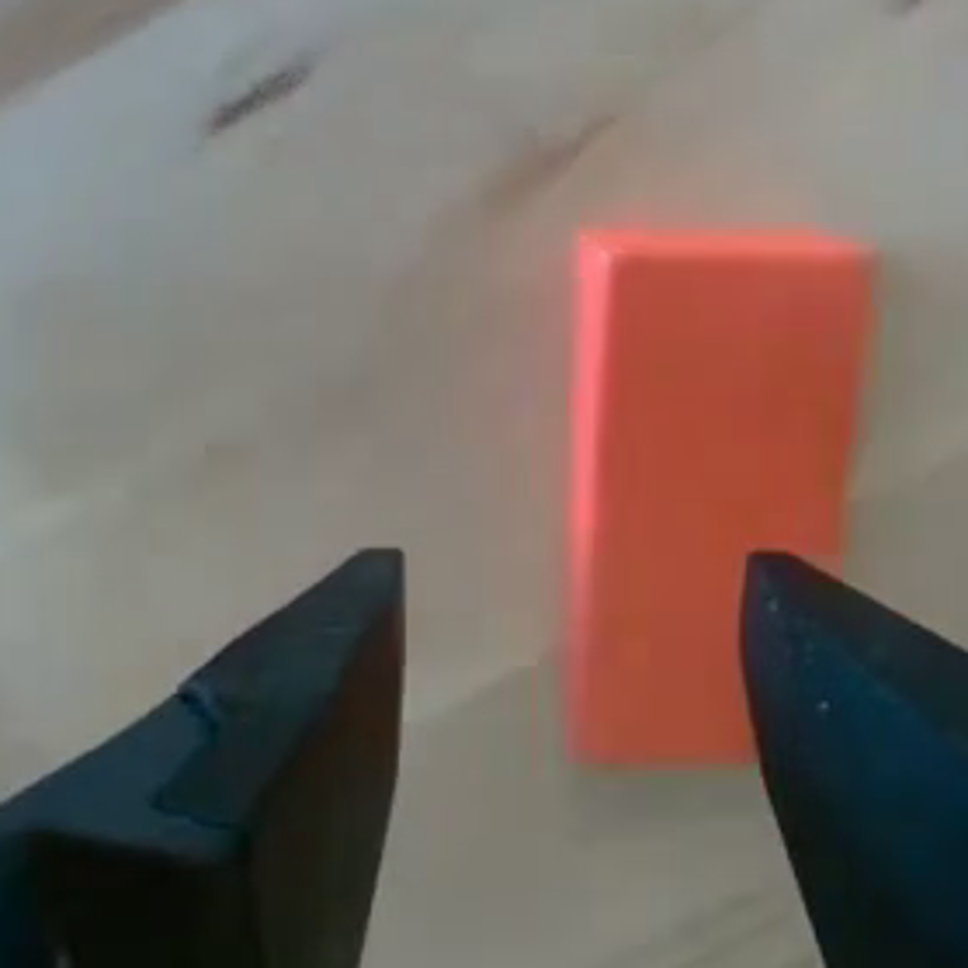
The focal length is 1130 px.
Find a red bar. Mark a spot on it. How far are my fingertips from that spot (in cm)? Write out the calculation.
Where the fingertips would meet: pixel (593, 608), depth: about 11.0 cm
Red bar: pixel (719, 487), depth: about 12.7 cm
Forward = object depth - fingertip depth = 12.7 - 11.0 = 1.7 cm
Right of the fingertips: about 1.6 cm
Down from the fingertips: about -1.1 cm
Straight-line distance = sqrt(forward^2 + right^2 + down^2) = sqrt(1.7^2 + 1.6^2 + (-1.1)^2) = 2.6 cm
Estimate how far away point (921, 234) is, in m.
0.132
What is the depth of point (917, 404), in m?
0.138
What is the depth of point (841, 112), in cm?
12.8
